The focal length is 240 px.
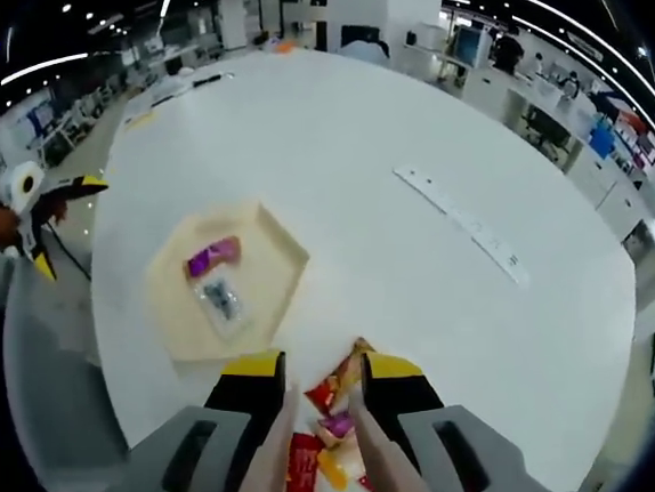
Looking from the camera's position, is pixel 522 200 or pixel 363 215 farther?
pixel 522 200

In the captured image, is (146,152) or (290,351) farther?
(146,152)

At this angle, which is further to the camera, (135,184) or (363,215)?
(135,184)

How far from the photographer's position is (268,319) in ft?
0.831

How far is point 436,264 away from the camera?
0.990 ft

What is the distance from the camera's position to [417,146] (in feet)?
1.529

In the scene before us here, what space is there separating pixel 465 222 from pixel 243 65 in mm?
1337

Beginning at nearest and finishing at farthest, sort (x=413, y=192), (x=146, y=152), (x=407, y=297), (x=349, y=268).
(x=407, y=297) → (x=349, y=268) → (x=413, y=192) → (x=146, y=152)

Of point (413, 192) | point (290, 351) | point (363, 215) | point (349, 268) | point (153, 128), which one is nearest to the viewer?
point (290, 351)

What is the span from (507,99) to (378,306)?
229.8 cm

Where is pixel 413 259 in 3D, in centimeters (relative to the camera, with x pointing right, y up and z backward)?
(11.4, -1.8, -30.6)

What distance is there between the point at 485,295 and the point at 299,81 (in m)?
0.861

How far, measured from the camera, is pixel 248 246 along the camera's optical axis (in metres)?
0.309

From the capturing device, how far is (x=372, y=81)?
28.93 inches

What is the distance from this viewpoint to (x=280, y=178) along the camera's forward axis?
39.7 centimetres

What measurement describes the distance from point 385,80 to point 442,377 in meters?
0.953

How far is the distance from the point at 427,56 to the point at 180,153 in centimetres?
272.6

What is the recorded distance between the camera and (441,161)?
17.23 inches

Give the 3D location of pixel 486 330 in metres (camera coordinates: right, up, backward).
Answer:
(0.202, -0.106, -0.245)

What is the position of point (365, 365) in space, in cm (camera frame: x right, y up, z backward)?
(1.7, -5.2, -9.5)

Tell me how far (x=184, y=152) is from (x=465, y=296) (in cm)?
62.1

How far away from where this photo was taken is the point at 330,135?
480 millimetres

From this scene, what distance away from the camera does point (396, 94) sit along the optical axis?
66.0cm
